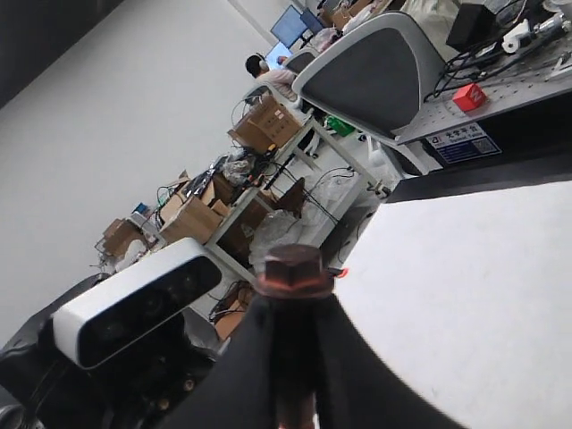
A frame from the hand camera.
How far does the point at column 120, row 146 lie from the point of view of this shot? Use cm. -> Depth: 389.6 cm.
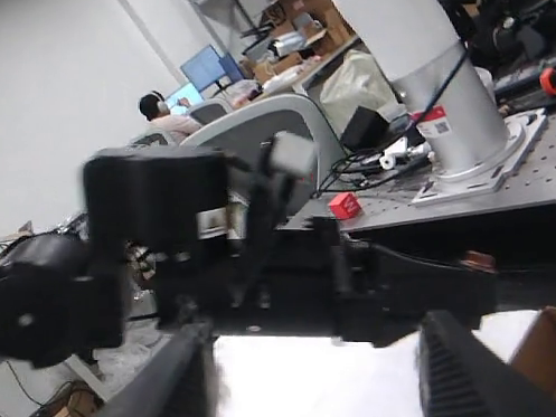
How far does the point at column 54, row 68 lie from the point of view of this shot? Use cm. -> Depth: 418.9 cm.
